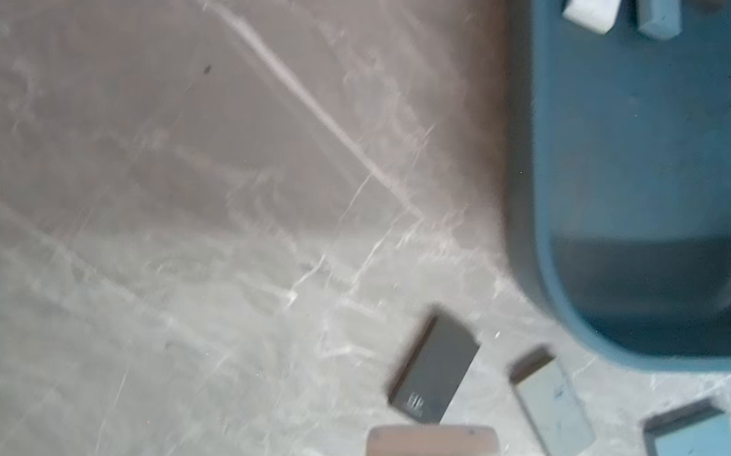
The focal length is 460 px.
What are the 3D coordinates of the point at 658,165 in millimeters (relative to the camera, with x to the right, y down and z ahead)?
(155, -31, 226)

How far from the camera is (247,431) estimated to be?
0.214 meters

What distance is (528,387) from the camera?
209 mm

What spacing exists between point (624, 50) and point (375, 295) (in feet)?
0.576

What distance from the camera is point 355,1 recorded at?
0.233 m

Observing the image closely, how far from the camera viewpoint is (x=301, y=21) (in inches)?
9.12

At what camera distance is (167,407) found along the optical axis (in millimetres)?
214

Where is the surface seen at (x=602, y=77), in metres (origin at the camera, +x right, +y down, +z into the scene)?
(0.123, -0.073, 0.230)

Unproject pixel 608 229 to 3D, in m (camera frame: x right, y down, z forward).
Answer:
(0.125, 0.001, 0.223)

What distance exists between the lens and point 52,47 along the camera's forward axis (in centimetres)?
22.7

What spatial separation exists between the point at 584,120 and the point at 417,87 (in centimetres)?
8.7

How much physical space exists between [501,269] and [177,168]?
0.155m

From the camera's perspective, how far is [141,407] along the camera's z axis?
8.43 inches

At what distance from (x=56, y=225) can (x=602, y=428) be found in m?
0.268

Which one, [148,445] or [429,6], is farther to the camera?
[429,6]

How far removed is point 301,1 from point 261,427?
0.185 metres

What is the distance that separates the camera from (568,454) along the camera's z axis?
20.7 cm

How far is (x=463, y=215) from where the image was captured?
22.5 cm

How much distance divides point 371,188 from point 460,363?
3.46 inches
